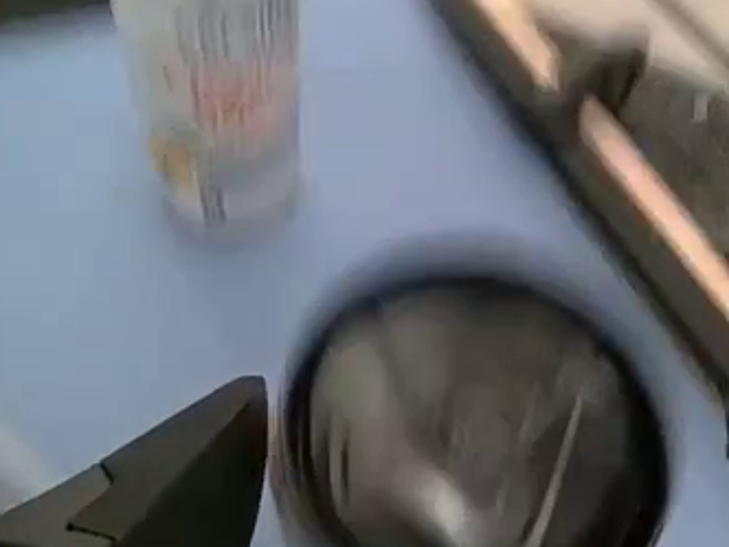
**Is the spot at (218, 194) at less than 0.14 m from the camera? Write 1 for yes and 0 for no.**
0

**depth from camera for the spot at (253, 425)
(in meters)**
It's roughly 0.10 m from the lens.

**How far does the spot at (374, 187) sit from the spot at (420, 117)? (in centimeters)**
They're about 5 cm apart.

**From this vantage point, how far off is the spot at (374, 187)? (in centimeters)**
31 cm from the camera.

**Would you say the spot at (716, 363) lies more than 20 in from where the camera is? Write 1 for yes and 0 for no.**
0

